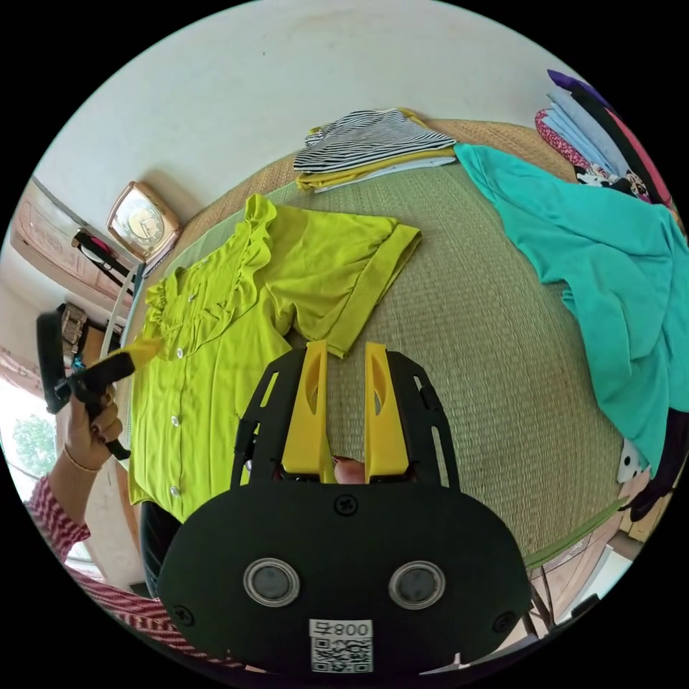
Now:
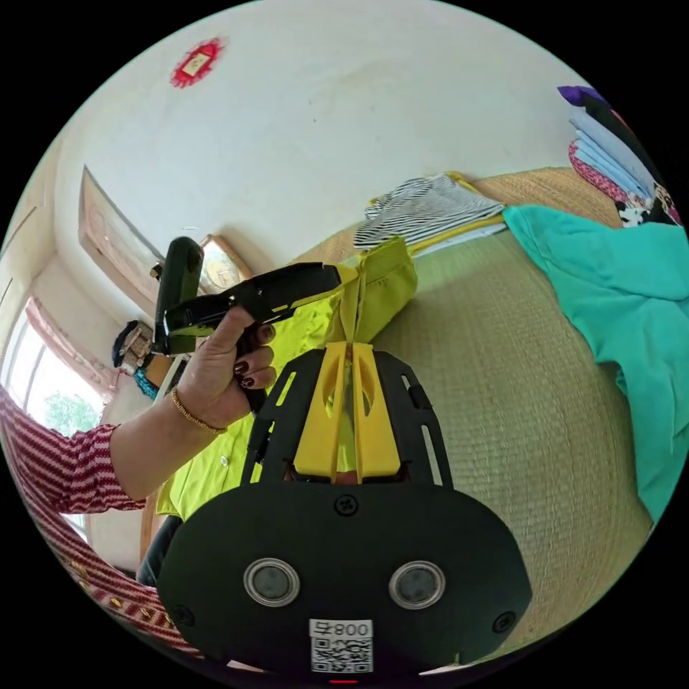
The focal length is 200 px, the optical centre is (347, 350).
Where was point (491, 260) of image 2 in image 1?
[438, 187]
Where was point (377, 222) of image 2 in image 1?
[319, 147]
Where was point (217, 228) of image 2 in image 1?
[141, 173]
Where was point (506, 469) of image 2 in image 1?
[464, 372]
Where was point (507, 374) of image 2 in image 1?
[455, 285]
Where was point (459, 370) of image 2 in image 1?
[407, 282]
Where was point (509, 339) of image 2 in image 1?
[455, 255]
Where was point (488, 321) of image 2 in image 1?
[434, 238]
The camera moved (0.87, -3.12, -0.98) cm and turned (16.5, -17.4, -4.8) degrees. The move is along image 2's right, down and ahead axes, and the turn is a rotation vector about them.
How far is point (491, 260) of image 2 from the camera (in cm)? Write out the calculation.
In image 1: (438, 187)
Lens distortion: too large to triangulate
Depth by eye ≈ 25.8 cm
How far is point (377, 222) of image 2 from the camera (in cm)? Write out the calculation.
In image 1: (319, 147)
Lens distortion: too large to triangulate
Depth by eye ≈ 39.6 cm
